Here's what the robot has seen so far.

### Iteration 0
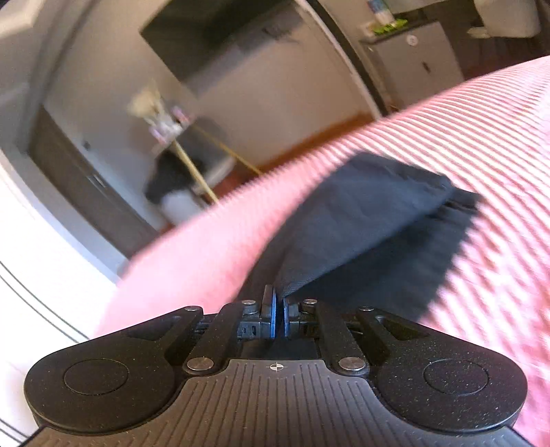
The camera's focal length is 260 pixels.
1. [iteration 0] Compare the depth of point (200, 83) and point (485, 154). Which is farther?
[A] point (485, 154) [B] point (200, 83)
[B]

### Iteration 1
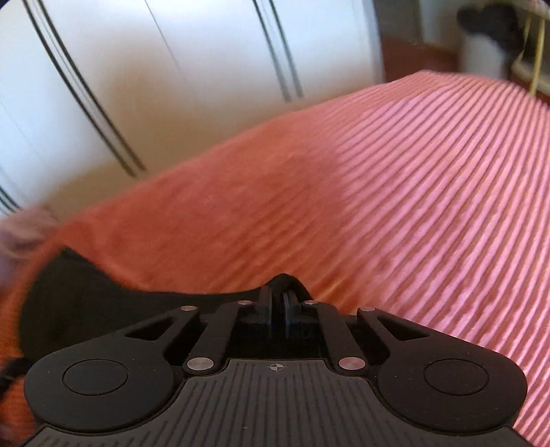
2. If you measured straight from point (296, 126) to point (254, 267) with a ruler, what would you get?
0.6 feet
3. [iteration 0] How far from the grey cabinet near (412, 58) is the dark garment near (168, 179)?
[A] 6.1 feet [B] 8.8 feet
[A]
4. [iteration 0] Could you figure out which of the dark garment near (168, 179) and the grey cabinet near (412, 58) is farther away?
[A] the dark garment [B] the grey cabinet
[A]
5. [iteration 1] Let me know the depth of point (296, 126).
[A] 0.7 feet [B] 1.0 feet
[B]
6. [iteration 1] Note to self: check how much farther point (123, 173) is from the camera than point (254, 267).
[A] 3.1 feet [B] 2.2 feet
[A]
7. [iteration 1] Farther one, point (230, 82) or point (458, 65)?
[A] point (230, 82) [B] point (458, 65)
[B]
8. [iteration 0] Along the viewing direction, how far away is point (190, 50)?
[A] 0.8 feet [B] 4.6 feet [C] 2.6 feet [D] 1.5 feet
[B]
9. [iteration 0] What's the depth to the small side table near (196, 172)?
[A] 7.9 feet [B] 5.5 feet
[B]
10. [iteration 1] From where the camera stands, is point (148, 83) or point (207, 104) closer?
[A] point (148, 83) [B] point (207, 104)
[A]
